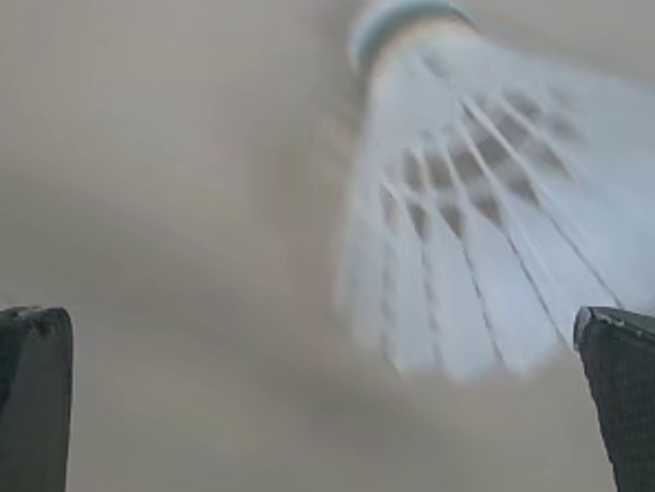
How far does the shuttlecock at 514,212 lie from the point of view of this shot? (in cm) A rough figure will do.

16 centimetres

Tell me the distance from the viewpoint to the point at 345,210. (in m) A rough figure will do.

0.17 metres

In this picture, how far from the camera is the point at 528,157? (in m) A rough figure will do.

0.17 metres

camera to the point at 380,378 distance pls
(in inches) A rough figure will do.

6 inches

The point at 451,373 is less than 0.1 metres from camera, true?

no

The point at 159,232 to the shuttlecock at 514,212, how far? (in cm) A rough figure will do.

7 centimetres

